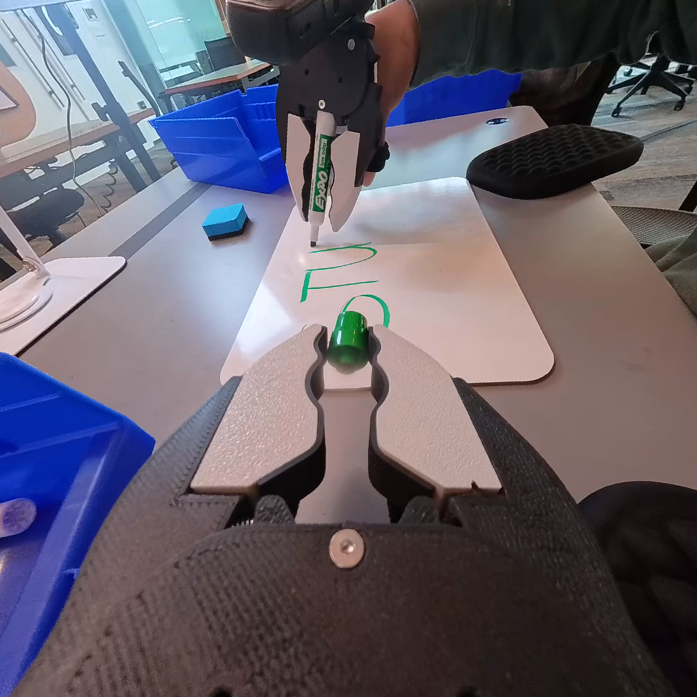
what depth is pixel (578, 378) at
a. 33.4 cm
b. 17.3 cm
b
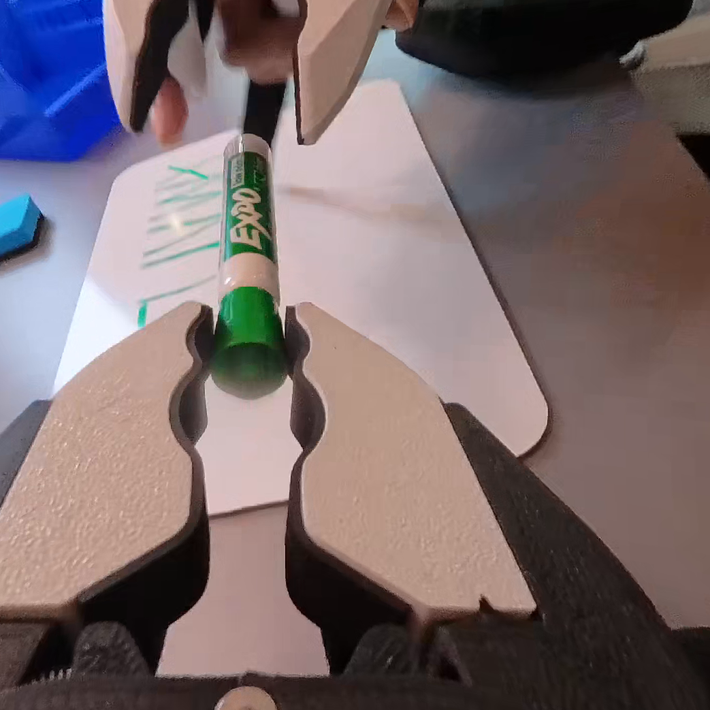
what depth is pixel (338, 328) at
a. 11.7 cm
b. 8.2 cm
a
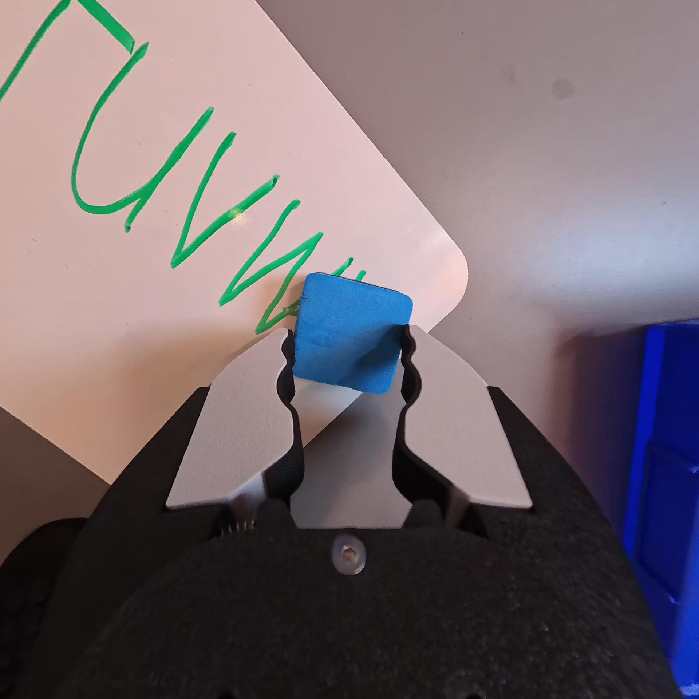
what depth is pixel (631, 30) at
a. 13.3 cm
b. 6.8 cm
a
